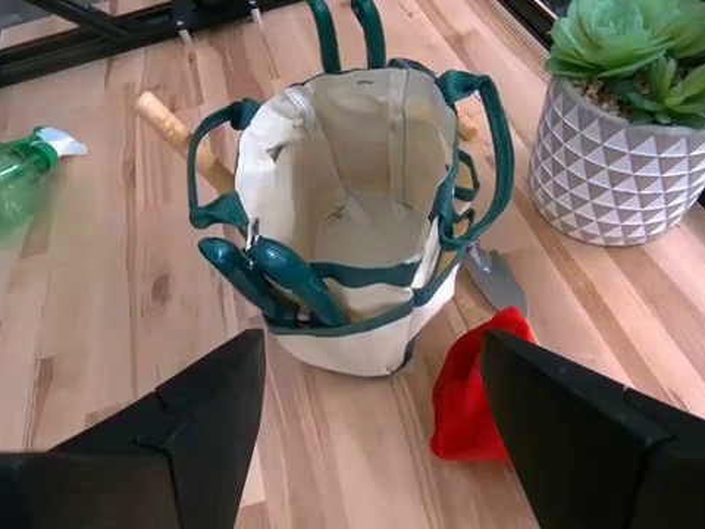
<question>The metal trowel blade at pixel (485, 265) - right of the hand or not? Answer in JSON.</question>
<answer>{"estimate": true}</answer>
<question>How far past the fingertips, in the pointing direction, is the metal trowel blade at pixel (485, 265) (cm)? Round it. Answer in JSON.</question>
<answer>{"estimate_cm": 27}</answer>
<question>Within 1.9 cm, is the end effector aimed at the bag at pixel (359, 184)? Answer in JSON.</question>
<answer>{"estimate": false}</answer>
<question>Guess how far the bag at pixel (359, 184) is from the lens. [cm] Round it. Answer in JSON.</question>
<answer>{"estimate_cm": 44}</answer>
